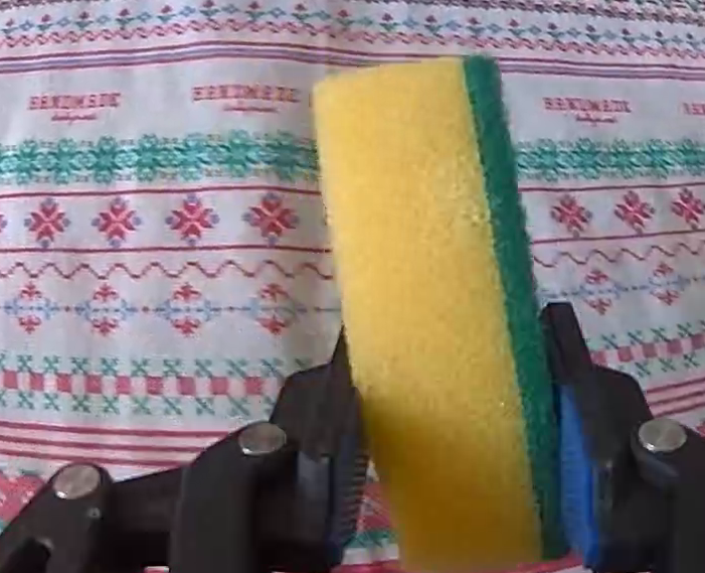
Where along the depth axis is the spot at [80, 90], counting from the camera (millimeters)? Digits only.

216

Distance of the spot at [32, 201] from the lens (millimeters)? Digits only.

204

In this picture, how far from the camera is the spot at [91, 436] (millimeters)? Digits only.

188

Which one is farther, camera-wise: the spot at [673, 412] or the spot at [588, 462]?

spot at [673, 412]

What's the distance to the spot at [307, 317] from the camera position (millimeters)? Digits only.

205

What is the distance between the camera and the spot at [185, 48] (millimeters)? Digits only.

220

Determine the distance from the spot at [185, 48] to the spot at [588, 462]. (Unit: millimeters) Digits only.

208

